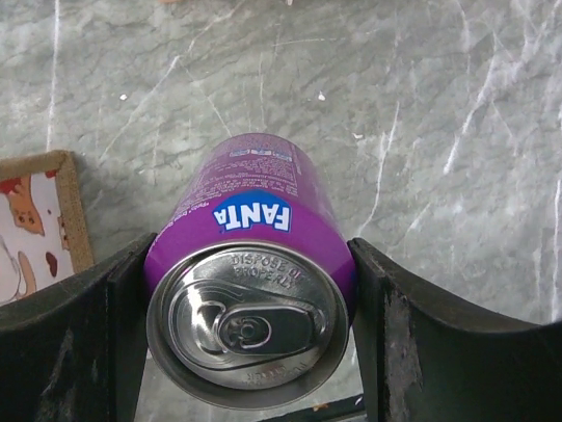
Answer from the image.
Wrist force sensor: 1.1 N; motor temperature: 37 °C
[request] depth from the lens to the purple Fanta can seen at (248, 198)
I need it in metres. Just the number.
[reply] 0.113
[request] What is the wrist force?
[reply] The wrist force sensor reads 1.1 N.
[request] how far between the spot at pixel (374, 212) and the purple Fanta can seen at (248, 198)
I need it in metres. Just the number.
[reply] 0.185
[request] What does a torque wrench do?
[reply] It tightens a bolt or nut to a chosen torque.
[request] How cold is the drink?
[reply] I can't tell the drink's temperature from a photo.
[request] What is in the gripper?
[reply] The gripper has a purple Fanta can between its dark fingers.
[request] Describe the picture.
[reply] A purple Fanta can sits between two dark gripper fingers above a grey marbled surface with white veins, with part of a brown-edged illustrated board at the left.
